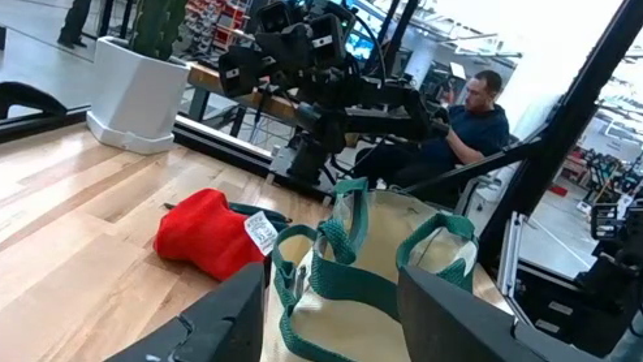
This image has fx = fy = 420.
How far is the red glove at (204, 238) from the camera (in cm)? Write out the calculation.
Physical span ≈ 8.4 cm
Edges: (167, 258), (245, 217)
Apparent span = √((245 - 167)² + (258 - 217)²) = 88 px
Depth = focal length · physical span / apparent span = 420 · 8.4 / 88 = 40.1 cm
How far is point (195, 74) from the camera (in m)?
1.758
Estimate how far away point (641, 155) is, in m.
3.139
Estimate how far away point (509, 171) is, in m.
0.746
